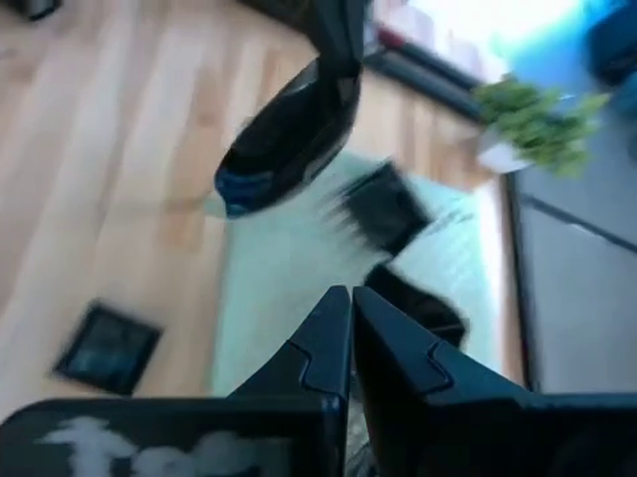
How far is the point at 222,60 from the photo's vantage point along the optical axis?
1.618ft

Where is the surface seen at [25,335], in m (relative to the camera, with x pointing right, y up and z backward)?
(-0.222, -0.074, -0.326)

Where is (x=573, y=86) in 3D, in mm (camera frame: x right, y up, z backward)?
(1728, 1028, -2904)

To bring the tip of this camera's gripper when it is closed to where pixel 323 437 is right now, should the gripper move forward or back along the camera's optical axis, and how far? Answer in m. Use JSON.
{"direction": "back", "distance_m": 0.073}

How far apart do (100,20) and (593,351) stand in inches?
94.43

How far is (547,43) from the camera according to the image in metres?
2.914

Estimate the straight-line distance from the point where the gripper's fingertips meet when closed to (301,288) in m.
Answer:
0.176

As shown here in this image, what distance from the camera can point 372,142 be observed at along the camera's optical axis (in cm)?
57.1

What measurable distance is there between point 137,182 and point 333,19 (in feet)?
0.906

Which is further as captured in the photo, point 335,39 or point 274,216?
point 274,216

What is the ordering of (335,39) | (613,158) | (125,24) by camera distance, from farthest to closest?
(613,158), (125,24), (335,39)

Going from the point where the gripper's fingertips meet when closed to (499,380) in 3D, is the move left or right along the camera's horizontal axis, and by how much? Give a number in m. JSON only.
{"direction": "right", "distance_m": 0.016}

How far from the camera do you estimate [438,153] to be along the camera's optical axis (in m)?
0.630

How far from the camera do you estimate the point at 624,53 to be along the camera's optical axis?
293.8 centimetres

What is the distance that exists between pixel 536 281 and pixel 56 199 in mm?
2115

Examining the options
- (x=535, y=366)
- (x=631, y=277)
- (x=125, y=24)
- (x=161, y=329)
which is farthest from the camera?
(x=631, y=277)

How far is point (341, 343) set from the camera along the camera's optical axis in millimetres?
74

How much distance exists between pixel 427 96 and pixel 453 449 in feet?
2.202

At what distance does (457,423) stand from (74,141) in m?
0.425

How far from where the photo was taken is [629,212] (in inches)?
106.55

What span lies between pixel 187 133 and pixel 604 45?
3599 millimetres

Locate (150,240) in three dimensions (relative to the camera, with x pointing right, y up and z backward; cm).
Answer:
(-15.3, -0.2, -39.3)

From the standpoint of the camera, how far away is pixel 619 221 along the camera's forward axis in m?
2.605

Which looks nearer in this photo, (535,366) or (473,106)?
(535,366)

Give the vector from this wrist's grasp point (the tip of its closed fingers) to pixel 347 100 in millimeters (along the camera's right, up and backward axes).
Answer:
(3, 83, -92)

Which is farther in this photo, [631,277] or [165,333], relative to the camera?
[631,277]

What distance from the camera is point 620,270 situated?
7.979 feet
